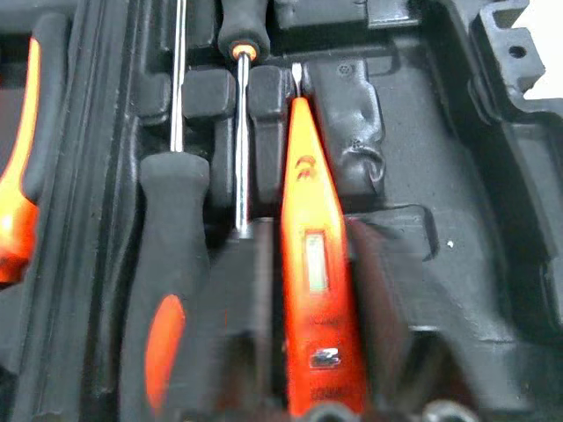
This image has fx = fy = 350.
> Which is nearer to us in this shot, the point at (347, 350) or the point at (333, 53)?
point at (347, 350)
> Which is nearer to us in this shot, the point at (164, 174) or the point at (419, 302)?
point at (419, 302)
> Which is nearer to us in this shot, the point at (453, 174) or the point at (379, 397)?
point at (379, 397)
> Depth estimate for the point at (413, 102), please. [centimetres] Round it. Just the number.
13
